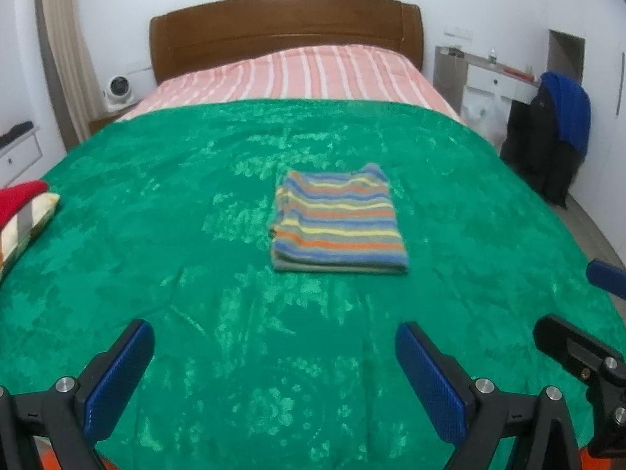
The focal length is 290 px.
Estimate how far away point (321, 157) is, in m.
0.668
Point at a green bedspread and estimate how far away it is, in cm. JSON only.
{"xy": [230, 305], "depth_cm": 35.8}
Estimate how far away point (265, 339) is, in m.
0.320
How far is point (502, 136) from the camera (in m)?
1.396
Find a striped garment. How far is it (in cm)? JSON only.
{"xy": [339, 224], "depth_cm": 44.0}
